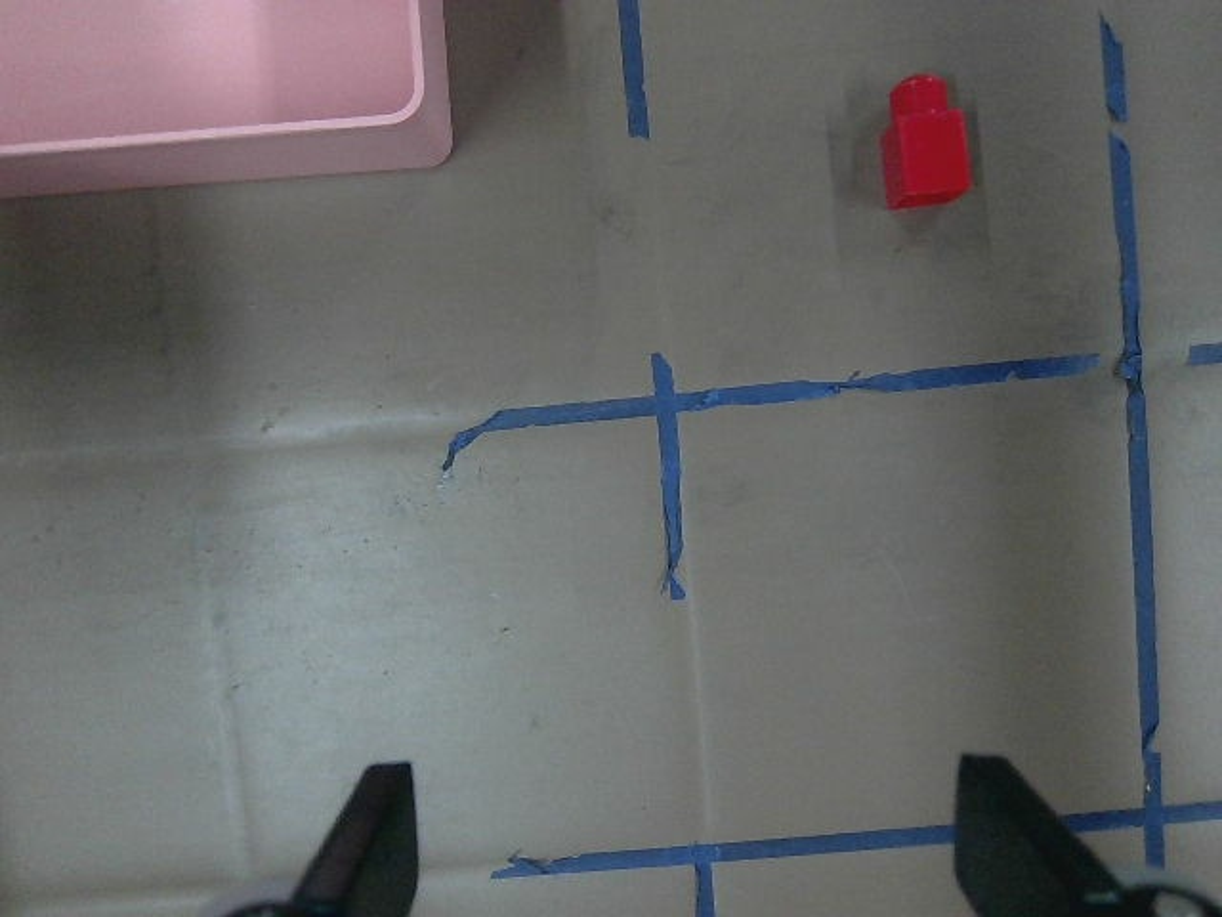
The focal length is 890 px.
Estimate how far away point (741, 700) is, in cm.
46.7
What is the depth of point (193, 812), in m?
0.478
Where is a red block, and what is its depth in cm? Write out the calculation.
Location: (927, 142)
Endpoints: (919, 75), (931, 204)
Apparent span = √((931 - 919)² + (204 - 75)²) = 130 px
Physical span ≈ 6.0 cm
Distance from the camera = focal length · physical span / apparent span = 890 · 6.0 / 130 = 41.1 cm
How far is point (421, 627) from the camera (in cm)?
46.8
